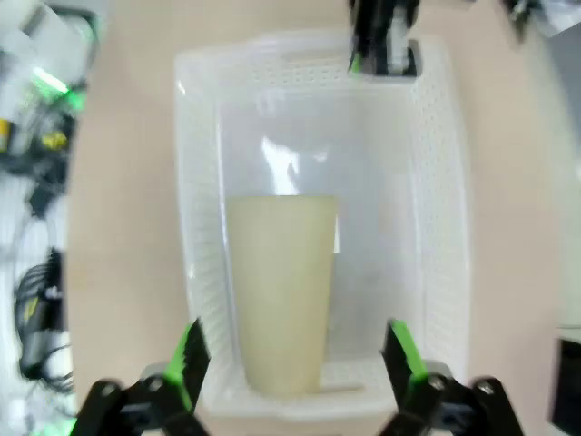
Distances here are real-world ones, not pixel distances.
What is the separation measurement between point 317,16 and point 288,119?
0.15 meters

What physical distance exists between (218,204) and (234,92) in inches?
4.95

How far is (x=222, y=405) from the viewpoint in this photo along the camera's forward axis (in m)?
0.30

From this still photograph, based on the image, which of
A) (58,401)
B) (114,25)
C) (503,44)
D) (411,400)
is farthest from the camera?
(58,401)

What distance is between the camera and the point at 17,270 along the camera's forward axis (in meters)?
0.49

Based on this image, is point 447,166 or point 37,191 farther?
point 37,191

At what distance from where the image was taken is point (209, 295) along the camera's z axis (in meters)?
0.32

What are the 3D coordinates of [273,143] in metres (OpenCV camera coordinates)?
(-0.018, -0.089, 0.326)

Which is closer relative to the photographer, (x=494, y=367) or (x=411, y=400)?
(x=411, y=400)

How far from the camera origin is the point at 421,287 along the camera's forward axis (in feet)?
0.99

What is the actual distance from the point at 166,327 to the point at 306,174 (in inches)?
8.31

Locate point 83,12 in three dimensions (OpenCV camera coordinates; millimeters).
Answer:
(-464, -487, 511)

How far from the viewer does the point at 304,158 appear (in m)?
0.32

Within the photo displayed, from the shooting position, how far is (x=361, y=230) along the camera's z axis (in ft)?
1.03

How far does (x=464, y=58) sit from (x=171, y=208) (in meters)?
0.38

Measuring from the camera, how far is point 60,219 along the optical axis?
48.8 cm

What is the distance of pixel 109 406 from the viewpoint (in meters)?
0.07

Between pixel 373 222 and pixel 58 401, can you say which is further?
pixel 58 401

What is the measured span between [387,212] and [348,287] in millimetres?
82

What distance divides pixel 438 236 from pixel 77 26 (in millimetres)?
791

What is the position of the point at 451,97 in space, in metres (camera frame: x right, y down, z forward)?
(0.178, -0.148, 0.318)

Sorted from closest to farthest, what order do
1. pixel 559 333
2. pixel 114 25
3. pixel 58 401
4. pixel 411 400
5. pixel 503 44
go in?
pixel 411 400, pixel 559 333, pixel 503 44, pixel 114 25, pixel 58 401

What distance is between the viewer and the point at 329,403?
29.7cm
